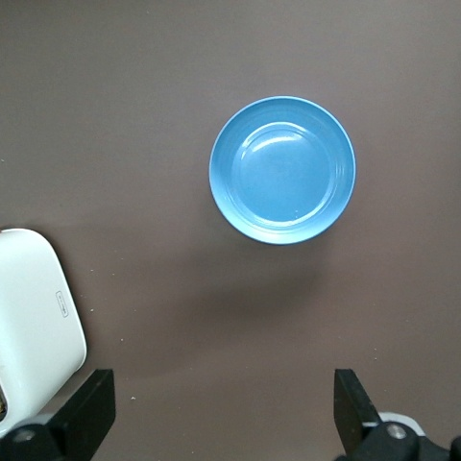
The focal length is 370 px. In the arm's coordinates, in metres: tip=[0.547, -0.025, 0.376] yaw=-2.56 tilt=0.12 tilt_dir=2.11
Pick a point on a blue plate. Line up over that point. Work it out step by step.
Blue plate: at (282, 156)
Going straight down, the gripper lands at: (243, 223)
Error right in the image ≈ 0.057 m
Error up in the image ≈ 0.092 m
Image right, in the arm's axes = (cos(yaw), sin(yaw)) = (cos(-2.56), sin(-2.56)) = (-0.836, -0.549)
Image up, in the arm's axes = (-sin(yaw), cos(yaw)) = (0.549, -0.836)
Move = error right · image right + error up · image up = 0.057 · (-0.836, -0.549) + 0.092 · (0.549, -0.836) = (0.003, -0.108) m
Goal = tip + move = (0.547, -0.025) + (0.003, -0.108) = (0.550, -0.133) m
Length of the move = √(0.003² + (-0.108)²) = 0.108 m
Lined up already (within 0.02 m)? 0.108 ≥ 0.02, so no
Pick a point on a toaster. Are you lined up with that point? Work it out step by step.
Toaster: at (1, 276)
Going straight down, the gripper lands at: (243, 223)
Error right in the image ≈ -0.274 m
Error up in the image ≈ -0.035 m
Image right, in the arm's axes = (cos(yaw), sin(yaw)) = (cos(-2.56), sin(-2.56)) = (-0.836, -0.549)
Image up, in the arm's axes = (-sin(yaw), cos(yaw)) = (0.549, -0.836)
Move = error right · image right + error up · image up = -0.274 · (-0.836, -0.549) + (-0.035) · (0.549, -0.836) = (0.210, 0.180) m
Goal = tip + move = (0.547, -0.025) + (0.210, 0.180) = (0.757, 0.155) m
Length of the move = √(0.210² + 0.180²) = 0.277 m
Lined up (within 0.02 m)? 0.277 ≥ 0.02, so no
